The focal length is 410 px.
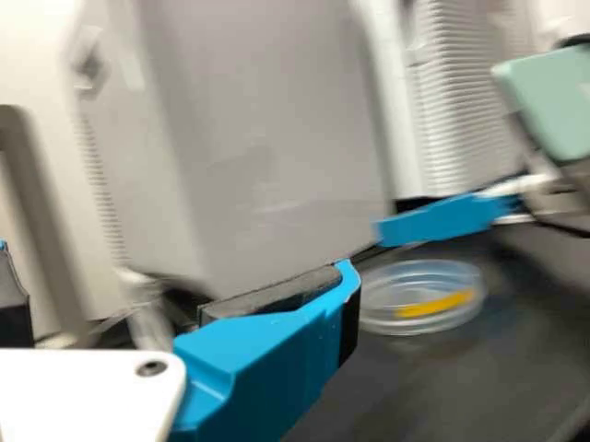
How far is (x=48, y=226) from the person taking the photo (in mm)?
364

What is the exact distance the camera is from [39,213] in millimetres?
361

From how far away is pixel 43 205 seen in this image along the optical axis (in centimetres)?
36.2

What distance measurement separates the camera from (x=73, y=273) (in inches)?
14.85

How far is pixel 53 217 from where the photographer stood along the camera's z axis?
367 mm

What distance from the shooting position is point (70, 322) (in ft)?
1.227

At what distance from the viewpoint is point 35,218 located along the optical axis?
361 mm
